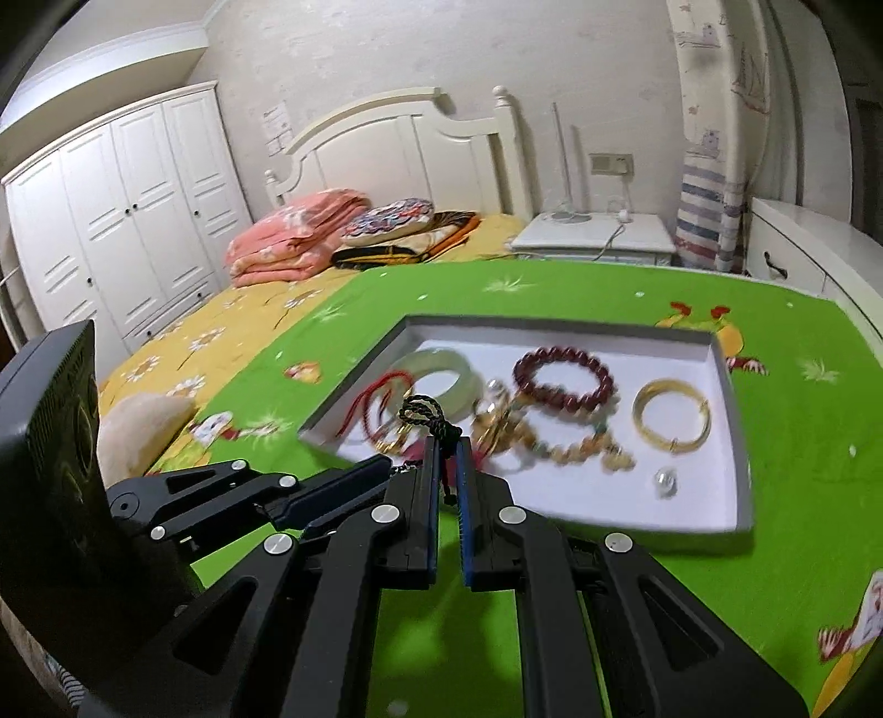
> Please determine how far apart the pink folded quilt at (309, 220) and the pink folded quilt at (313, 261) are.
Approx. 188 mm.
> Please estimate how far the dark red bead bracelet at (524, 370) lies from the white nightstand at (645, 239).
Approx. 900 mm.
